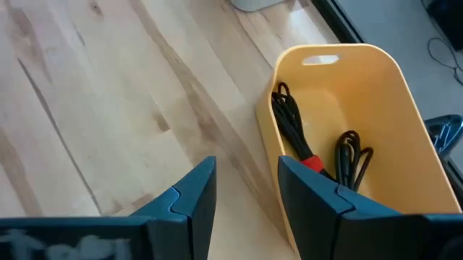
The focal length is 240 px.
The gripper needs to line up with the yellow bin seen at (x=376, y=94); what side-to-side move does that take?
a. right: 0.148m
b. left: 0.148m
a
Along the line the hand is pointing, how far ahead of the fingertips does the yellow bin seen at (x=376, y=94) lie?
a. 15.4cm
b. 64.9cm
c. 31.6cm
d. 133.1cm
a
